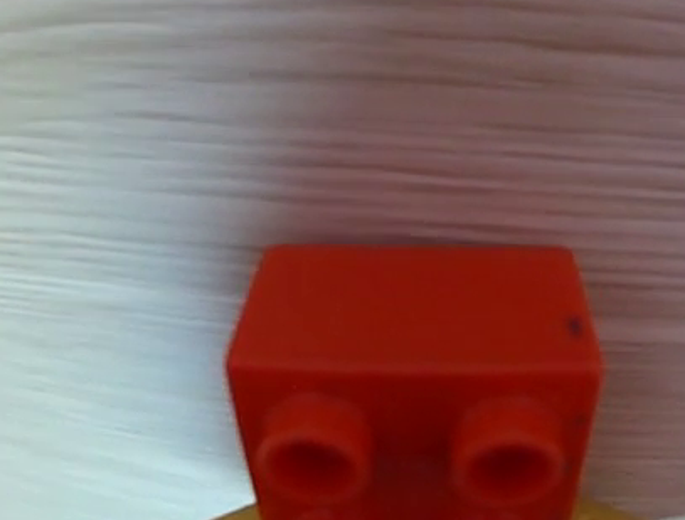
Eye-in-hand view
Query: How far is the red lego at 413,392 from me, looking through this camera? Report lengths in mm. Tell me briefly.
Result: About 58mm from the camera.
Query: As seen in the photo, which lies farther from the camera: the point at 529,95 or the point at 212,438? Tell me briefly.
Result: Farther: the point at 212,438
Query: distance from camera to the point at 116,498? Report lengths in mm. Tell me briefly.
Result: Close to 113mm.
